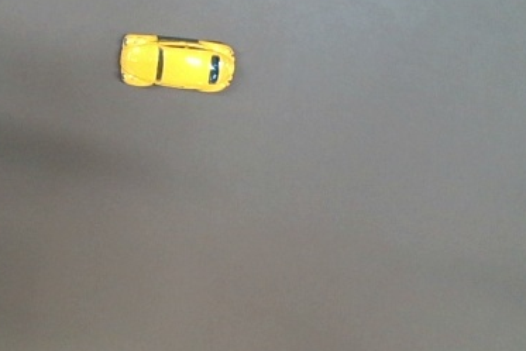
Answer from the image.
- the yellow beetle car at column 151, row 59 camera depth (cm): 49.0
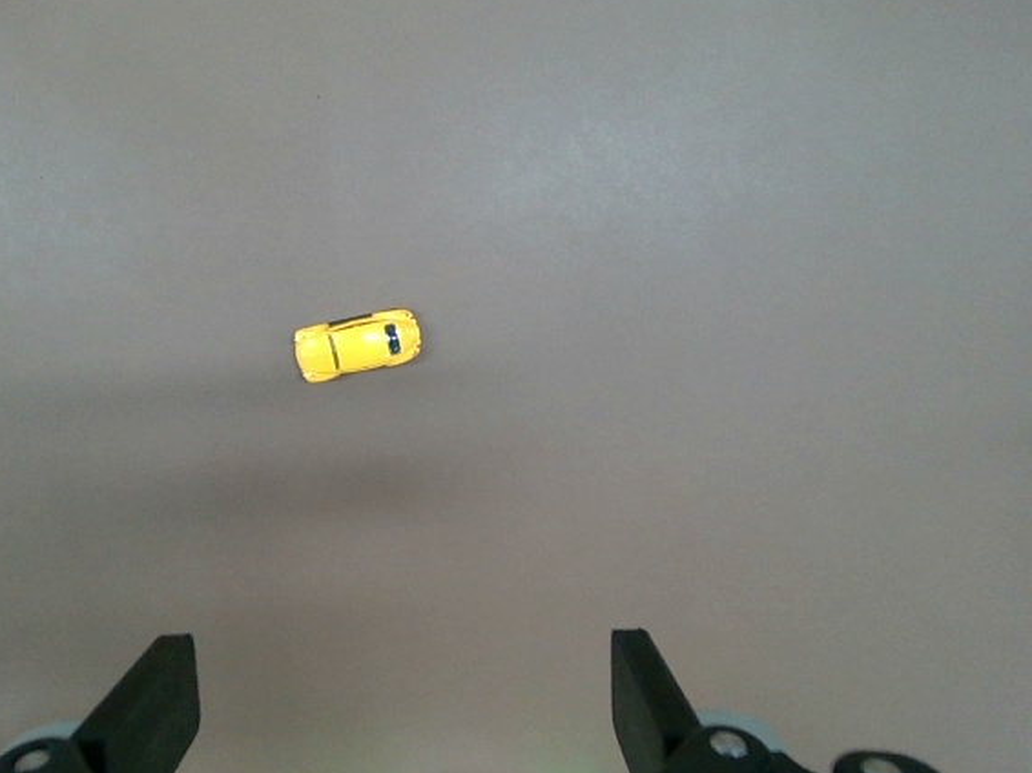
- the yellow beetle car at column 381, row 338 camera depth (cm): 58.0
